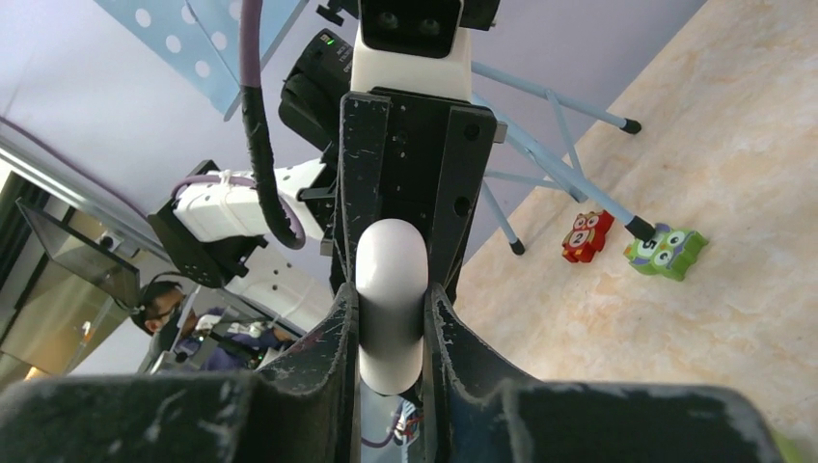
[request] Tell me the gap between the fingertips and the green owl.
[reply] It's 36.5 centimeters.
